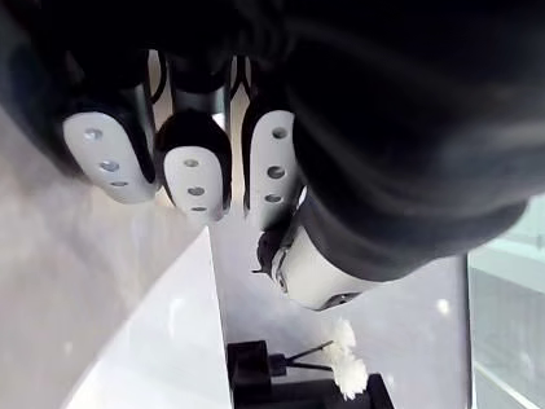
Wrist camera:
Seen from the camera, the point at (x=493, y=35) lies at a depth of 44 mm.
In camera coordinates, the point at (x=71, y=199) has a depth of 107 mm.
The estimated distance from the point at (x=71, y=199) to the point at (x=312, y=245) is 68 mm.
